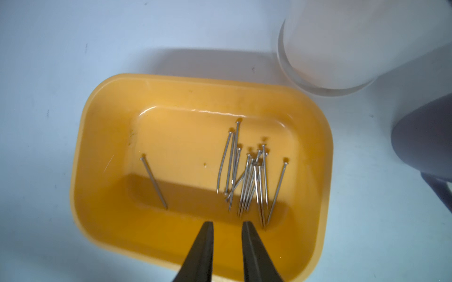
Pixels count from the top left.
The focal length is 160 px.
How far into the scene is the shallow yellow-orange plastic storage box at pixel (167, 118), counting from the camera?
a: 0.138 m
b: 0.088 m
c: 0.056 m
d: 0.217 m
Answer: d
For alignment with the shallow yellow-orange plastic storage box at pixel (167, 118), is a left correction of the hand required?
a: Yes
b: No
Answer: a
